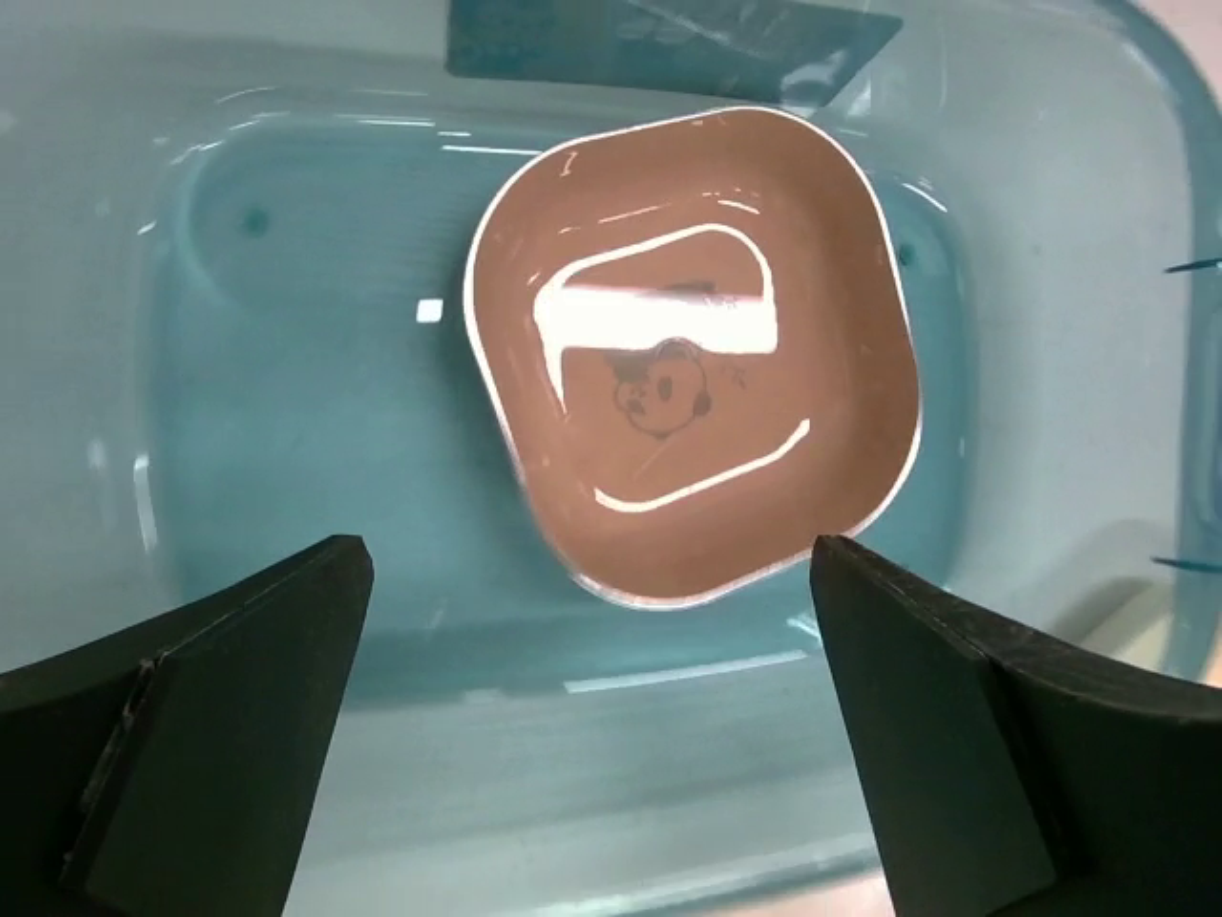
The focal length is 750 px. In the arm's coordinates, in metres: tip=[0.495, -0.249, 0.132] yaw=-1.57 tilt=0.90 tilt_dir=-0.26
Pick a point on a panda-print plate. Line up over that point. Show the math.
Panda-print plate: pixel (684, 297)
Spot straight below the gripper: (499, 506)
Gap right in the picture ≈ 0.061 m
Gap up in the picture ≈ 0.071 m
Picture right, in the arm's axes = (cos(yaw), sin(yaw)) = (cos(-1.57), sin(-1.57)) = (0.001, -1.000)
Picture up, in the arm's axes = (-sin(yaw), cos(yaw)) = (1.000, 0.001)
Move = gap right × picture right + gap up × picture up = 0.061 × (0.001, -1.000) + 0.071 × (1.000, 0.001) = (0.071, -0.061) m
Goal = tip + move = (0.495, -0.249) + (0.071, -0.061) = (0.566, -0.310) m
Distance to move = √(0.071² + (-0.061)²) = 0.094 m
Lined up before the move (within 0.02 m)? 0.094 ≥ 0.02, so no
